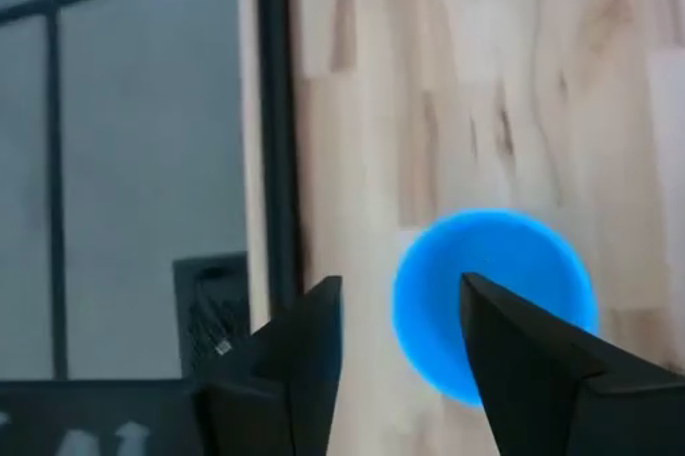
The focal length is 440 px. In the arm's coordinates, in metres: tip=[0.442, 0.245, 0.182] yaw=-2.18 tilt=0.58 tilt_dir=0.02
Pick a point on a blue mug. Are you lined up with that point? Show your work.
Blue mug: pixel (496, 244)
Going straight down, the gripper lands at: (479, 277)
Offset right in the picture ≈ 0.016 m
Offset up in the picture ≈ 0.017 m
Picture right, in the arm's axes = (cos(yaw), sin(yaw)) = (cos(-2.18), sin(-2.18)) = (-0.572, -0.820)
Picture up, in the arm's axes = (-sin(yaw), cos(yaw)) = (0.820, -0.572)
Move = offset right * picture right + offset up * picture up = 0.016 * (-0.572, -0.820) + 0.017 * (0.820, -0.572) = (0.005, -0.023) m
New position = tip + move = (0.442, 0.245) + (0.005, -0.023) = (0.447, 0.222) m
Length of the move = sqrt(0.005^2 + (-0.023)^2) = 0.024 m
Lined up (within 0.02 m)? 0.024 >= 0.02, so no
